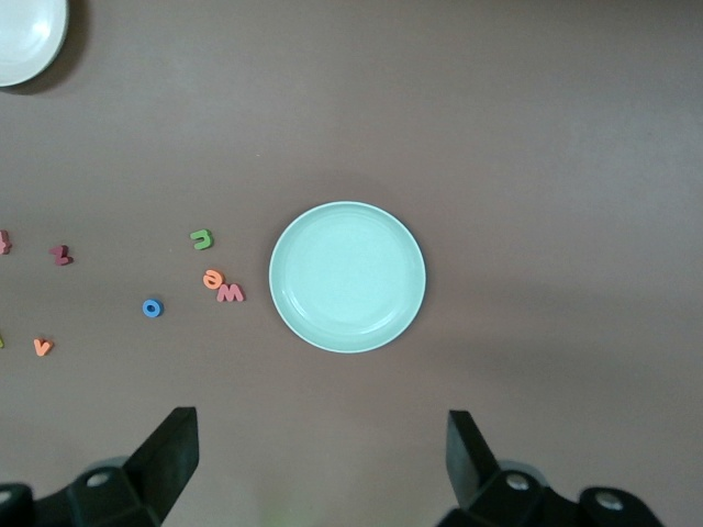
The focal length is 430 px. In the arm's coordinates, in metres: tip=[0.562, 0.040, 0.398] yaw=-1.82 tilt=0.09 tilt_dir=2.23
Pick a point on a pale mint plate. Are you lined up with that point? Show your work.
Pale mint plate: pixel (347, 266)
Where the gripper would land: (360, 253)
Offset right in the image ≈ -0.016 m
Offset up in the image ≈ -0.017 m
Image right, in the arm's axes = (cos(yaw), sin(yaw)) = (cos(-1.82), sin(-1.82)) = (-0.247, -0.969)
Image up, in the arm's axes = (-sin(yaw), cos(yaw)) = (0.969, -0.247)
Move = offset right × image right + offset up × image up = -0.016 × (-0.247, -0.969) + (-0.017) × (0.969, -0.247) = (-0.013, 0.020) m
Target = tip + move = (0.562, 0.040) + (-0.013, 0.020) = (0.549, 0.060) m
Distance to move = √((-0.013)² + 0.020²) = 0.024 m
Lined up (within 0.02 m)? 0.024 ≥ 0.02, so no
